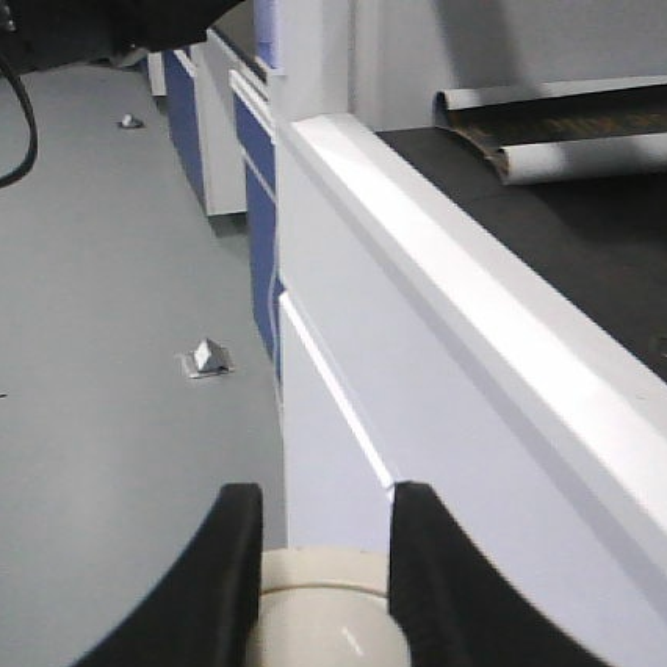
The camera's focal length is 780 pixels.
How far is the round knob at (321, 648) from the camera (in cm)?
7.8
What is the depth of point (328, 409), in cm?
80.0
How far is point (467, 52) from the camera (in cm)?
74.8
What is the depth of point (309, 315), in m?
0.847
